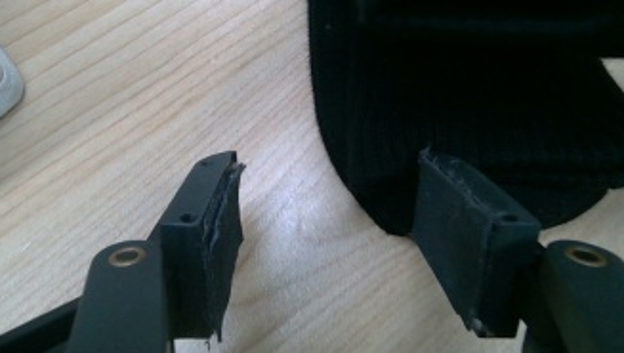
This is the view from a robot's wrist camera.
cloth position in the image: column 472, row 54
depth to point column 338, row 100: 118mm
